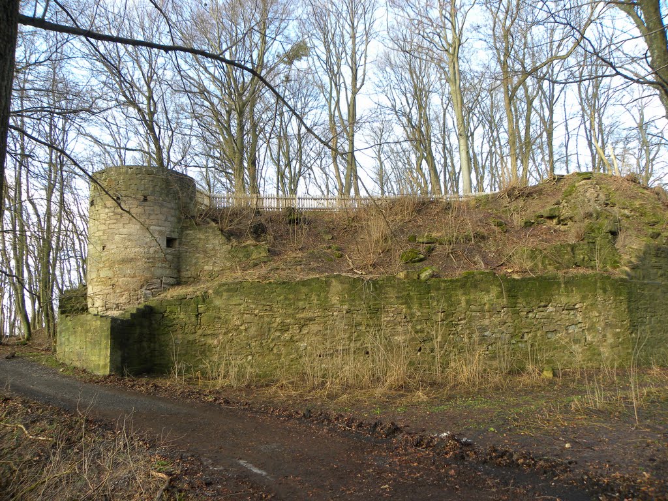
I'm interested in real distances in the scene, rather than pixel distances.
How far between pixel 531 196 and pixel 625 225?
3038mm

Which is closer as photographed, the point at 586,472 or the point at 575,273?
the point at 586,472

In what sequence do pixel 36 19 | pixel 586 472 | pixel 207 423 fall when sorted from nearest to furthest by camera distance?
pixel 36 19 < pixel 586 472 < pixel 207 423

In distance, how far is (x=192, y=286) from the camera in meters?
10.6

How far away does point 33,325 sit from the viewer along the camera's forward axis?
1764 cm

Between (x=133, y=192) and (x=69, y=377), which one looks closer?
(x=69, y=377)

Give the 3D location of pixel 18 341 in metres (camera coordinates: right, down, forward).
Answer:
(-11.10, 3.20, 15.51)

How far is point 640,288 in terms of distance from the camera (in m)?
9.54

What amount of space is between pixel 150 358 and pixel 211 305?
175cm

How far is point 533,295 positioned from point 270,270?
5894 millimetres

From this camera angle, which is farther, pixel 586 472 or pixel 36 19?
pixel 586 472

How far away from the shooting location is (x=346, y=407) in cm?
692

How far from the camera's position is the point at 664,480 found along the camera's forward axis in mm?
3799

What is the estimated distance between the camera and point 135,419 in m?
6.25

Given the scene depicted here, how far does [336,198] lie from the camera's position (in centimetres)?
1385

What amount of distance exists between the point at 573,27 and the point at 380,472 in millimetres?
5501

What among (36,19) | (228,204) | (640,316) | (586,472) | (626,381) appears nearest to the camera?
(36,19)

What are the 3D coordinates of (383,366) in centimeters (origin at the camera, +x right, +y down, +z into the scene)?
(93, 219, 835)

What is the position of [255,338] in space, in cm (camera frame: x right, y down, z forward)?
(-168, 189, 945)

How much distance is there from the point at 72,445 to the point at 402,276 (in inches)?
256

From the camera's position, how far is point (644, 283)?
962 cm

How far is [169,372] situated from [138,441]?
4.68 m

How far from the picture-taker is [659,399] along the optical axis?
20.9 feet
